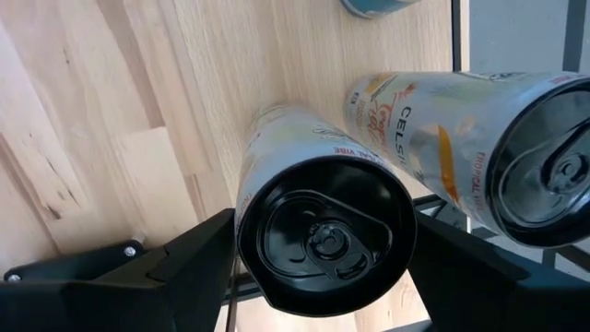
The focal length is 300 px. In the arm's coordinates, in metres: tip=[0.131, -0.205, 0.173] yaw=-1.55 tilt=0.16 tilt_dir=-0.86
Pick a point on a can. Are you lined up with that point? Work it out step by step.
Can: pixel (326, 226)
Going straight down, the gripper lands at: (321, 217)
Offset right in the image ≈ -0.003 m
Offset up in the image ≈ 0.006 m, after correcting for the viewing angle (in raw pixels, the point is below the landing spot)
Image right, in the arm's axes = (cos(yaw), sin(yaw)) = (cos(-1.55), sin(-1.55)) = (0.021, -1.000)
Image up, in the arm's axes = (-sin(yaw), cos(yaw)) = (1.000, 0.021)
Move = offset right × image right + offset up × image up = -0.003 × (0.021, -1.000) + 0.006 × (1.000, 0.021) = (0.006, 0.003) m
Target = tip + move = (0.131, -0.205) + (0.006, 0.003) = (0.137, -0.202) m
Length of the move = √(0.006² + 0.003²) = 0.007 m
Lined up (within 0.02 m)? 0.007 < 0.02, so yes
